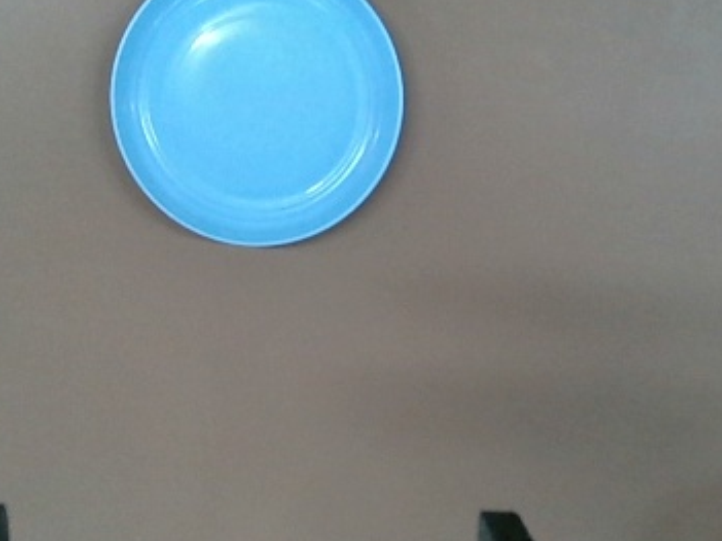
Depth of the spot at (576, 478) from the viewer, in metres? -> The distance from the camera to the spot at (576, 478) is 0.644m.
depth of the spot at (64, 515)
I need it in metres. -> The z-distance from the camera to the spot at (64, 515) is 0.617m.
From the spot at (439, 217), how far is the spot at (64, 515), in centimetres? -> As the crow flies, the spot at (439, 217) to the spot at (64, 515) is 37.2cm.
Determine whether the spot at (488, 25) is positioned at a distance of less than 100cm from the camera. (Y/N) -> Y
